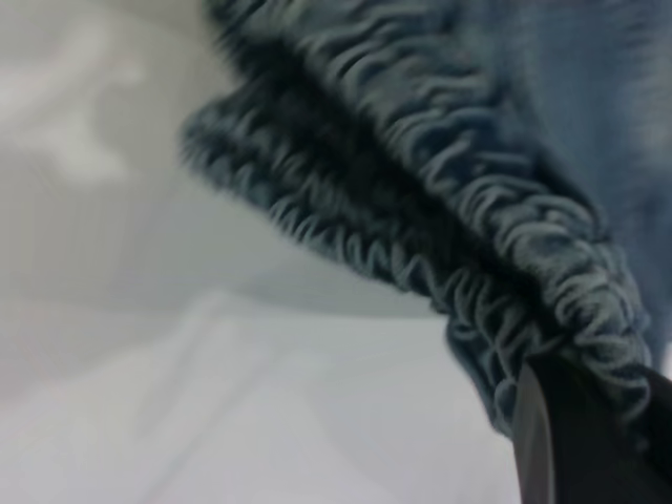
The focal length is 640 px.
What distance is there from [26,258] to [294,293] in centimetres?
10.5

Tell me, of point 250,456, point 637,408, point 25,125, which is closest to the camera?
point 637,408

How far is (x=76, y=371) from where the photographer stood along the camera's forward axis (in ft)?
0.758

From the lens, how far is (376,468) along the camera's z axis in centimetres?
32.5

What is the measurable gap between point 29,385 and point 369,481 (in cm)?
17.1

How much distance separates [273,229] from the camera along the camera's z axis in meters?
0.263

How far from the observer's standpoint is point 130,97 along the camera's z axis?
221 mm

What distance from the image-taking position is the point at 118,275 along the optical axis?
233 millimetres

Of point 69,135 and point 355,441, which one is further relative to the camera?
point 355,441

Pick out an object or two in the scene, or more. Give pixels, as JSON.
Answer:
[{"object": "waistband", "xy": [441, 231]}]

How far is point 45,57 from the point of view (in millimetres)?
204

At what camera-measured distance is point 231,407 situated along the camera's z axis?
271 mm

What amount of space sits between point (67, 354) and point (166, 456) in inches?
2.39

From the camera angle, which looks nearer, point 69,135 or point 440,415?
point 69,135

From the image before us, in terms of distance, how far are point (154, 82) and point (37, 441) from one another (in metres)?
0.133

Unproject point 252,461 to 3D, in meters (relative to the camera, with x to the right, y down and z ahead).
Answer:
(-0.040, 0.088, 0.283)

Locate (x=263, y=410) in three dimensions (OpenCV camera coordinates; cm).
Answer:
(-3.5, 6.5, 28.0)

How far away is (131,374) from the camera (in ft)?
0.798
